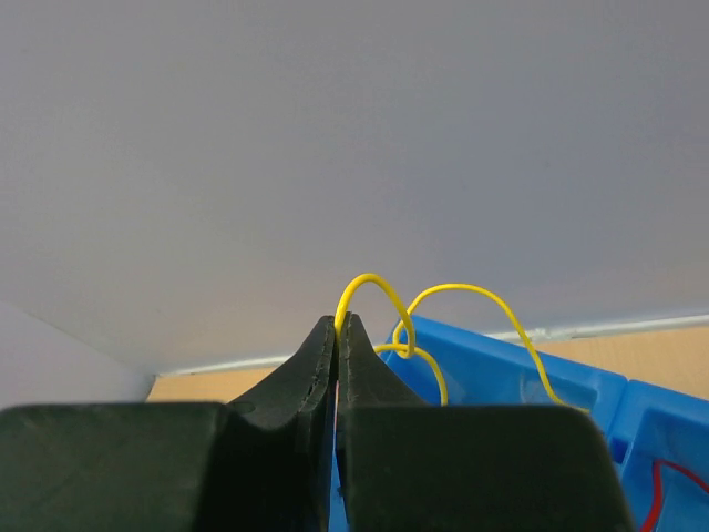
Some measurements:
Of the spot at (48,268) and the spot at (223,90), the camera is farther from the spot at (48,268).
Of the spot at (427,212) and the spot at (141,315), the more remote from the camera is the spot at (141,315).
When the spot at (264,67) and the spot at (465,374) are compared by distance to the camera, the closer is the spot at (264,67).
